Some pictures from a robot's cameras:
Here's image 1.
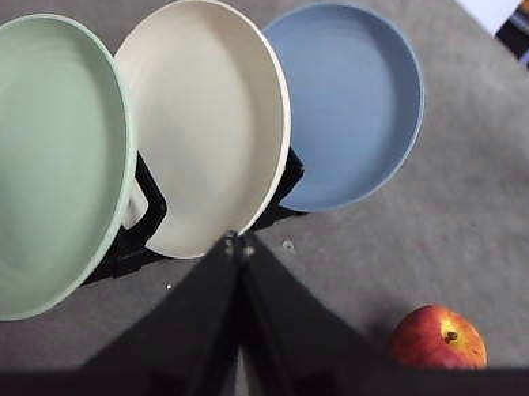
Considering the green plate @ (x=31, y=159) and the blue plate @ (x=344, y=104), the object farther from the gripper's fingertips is the blue plate.
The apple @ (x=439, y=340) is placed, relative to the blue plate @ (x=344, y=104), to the right in this shot.
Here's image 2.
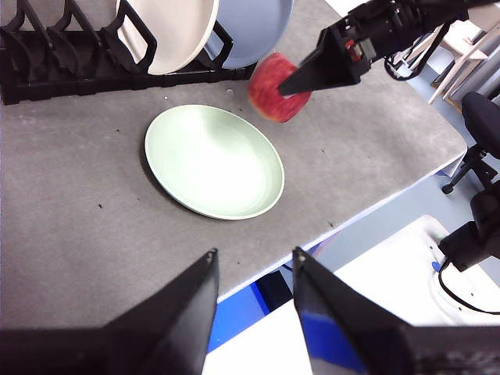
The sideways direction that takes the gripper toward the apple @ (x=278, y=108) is right.
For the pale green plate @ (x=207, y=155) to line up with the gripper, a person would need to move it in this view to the right.
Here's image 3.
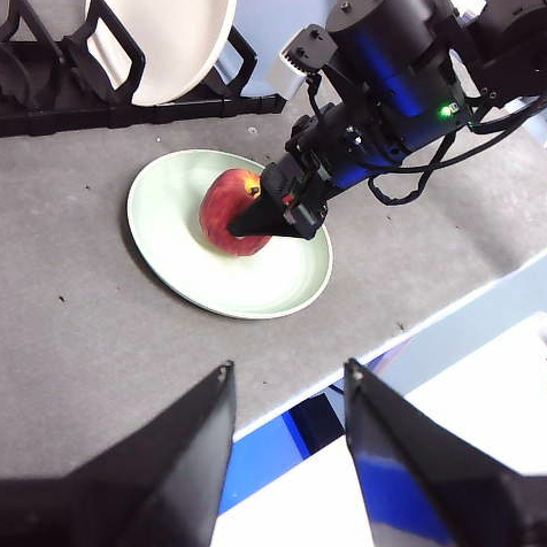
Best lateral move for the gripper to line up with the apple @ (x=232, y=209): left.
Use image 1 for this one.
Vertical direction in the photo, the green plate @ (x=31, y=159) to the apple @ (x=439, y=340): down.
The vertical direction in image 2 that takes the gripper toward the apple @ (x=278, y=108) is up.
